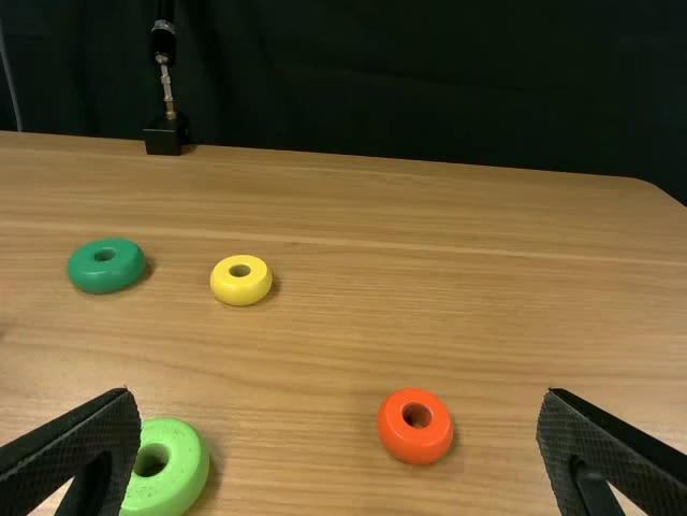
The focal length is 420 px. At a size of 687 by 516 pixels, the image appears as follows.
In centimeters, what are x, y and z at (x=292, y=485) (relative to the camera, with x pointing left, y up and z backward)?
(2.4, -12.0, -22.1)

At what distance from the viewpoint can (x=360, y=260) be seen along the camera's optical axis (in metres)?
0.393

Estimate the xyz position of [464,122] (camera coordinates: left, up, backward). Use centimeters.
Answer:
(-20.1, 21.7, -65.5)

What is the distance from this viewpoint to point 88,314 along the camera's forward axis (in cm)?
31.2

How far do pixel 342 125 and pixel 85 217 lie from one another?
1.344 feet

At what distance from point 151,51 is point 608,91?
0.649m

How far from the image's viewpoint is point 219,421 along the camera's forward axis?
0.815 feet

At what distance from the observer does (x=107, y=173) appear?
1.652 ft

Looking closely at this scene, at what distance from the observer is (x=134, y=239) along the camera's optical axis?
397 mm

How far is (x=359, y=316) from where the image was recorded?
0.331 m

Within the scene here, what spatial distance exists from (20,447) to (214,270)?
274 mm

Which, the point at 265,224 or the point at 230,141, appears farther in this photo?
the point at 230,141

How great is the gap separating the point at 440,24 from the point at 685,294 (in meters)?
0.456

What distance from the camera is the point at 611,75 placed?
599 millimetres

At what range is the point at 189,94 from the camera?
67.6 cm

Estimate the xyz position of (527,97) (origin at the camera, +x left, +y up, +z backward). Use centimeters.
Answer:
(-28.9, 24.6, -62.6)

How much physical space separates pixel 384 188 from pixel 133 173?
1.018 ft

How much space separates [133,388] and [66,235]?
0.212 meters

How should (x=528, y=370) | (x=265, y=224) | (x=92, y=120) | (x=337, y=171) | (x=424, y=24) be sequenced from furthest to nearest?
(x=92, y=120)
(x=424, y=24)
(x=337, y=171)
(x=265, y=224)
(x=528, y=370)

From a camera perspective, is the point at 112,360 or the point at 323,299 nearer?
the point at 112,360

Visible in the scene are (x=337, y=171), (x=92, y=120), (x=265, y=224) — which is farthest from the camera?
(x=92, y=120)

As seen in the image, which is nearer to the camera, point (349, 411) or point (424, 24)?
point (349, 411)

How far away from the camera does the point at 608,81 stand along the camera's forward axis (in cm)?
60.3
